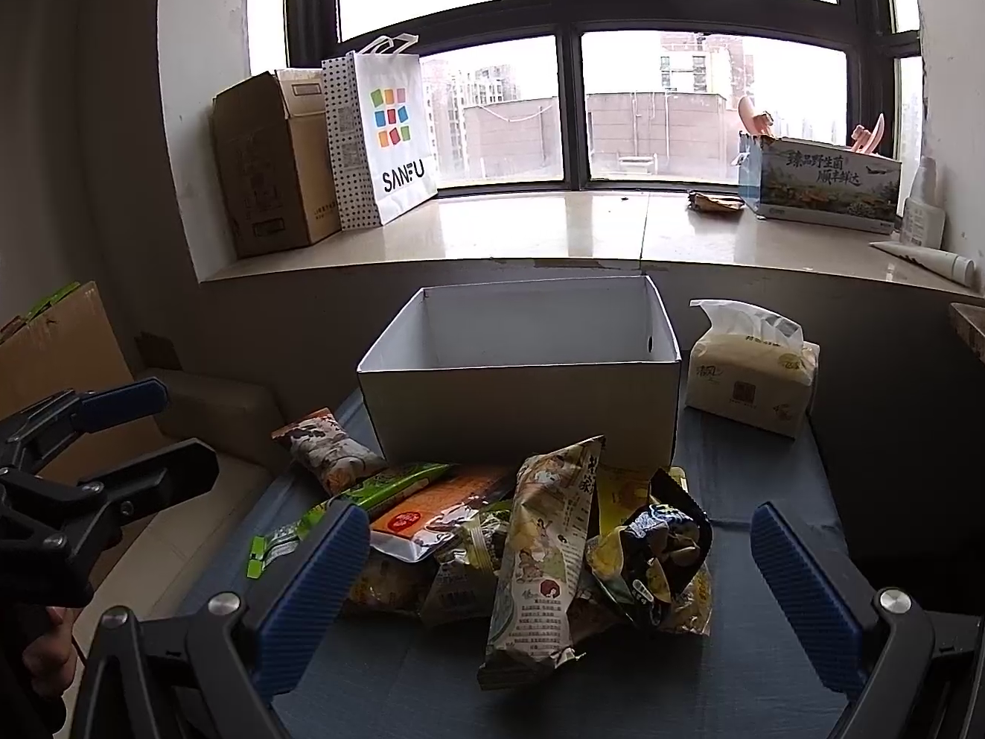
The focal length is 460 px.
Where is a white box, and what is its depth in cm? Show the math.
Position in the image: (496, 371)
Opposite edges: (358, 372), (680, 372)
Apparent size = 680 − 358 = 322 px
Actual size ≈ 28.4 cm
Distance = focal length × actual size / apparent size = 460 × 28.4 / 322 = 40.6 cm
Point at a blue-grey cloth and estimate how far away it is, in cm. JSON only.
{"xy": [657, 727], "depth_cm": 22.3}
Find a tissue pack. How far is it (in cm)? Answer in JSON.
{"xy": [752, 371], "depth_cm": 44.0}
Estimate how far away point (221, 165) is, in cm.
73.7
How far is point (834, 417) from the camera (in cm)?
61.1
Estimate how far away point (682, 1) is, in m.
0.75
